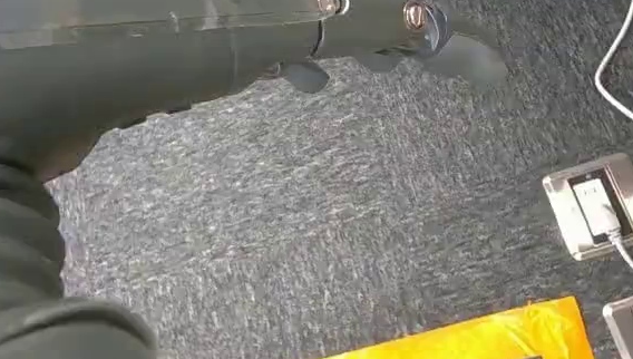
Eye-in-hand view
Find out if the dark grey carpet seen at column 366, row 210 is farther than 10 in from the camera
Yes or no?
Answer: yes
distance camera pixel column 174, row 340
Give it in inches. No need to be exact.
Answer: approximately 27 in
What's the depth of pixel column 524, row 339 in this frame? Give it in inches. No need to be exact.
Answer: approximately 21 in
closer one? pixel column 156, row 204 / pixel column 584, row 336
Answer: pixel column 584, row 336
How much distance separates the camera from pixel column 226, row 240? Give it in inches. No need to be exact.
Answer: approximately 28 in
